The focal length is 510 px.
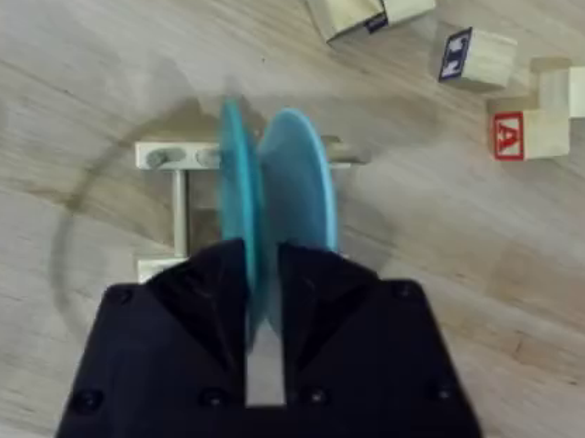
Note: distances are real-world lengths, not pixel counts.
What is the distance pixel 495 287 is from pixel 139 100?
26.2cm

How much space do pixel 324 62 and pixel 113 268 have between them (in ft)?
0.586

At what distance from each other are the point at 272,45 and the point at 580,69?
0.606ft

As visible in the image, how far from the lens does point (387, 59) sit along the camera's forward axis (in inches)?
12.71

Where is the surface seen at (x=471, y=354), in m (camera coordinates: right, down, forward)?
(0.122, 0.093, 0.361)

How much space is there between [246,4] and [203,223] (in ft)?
0.435

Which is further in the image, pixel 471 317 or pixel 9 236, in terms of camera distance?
pixel 471 317

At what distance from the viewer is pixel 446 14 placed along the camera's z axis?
32.8 cm

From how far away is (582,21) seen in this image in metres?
0.348

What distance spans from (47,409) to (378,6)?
1.003 feet

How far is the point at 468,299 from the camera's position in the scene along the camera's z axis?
13.99 inches

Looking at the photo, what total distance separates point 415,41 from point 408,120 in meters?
0.049

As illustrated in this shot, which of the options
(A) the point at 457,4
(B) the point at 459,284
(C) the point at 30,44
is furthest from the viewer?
(B) the point at 459,284

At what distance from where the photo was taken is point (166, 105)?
297 millimetres

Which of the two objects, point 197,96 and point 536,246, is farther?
point 536,246

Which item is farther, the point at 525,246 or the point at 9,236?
the point at 525,246

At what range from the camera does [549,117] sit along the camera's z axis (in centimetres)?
31.7

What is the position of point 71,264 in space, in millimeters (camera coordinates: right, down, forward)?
(-131, 27, 297)

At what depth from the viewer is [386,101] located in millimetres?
326

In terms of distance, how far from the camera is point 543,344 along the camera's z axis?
14.65 inches

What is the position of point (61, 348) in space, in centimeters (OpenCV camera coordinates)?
(-13.9, 7.8, 30.1)

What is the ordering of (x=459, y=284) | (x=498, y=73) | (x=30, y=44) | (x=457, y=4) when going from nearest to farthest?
(x=30, y=44) → (x=498, y=73) → (x=457, y=4) → (x=459, y=284)

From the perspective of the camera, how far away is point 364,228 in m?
0.333
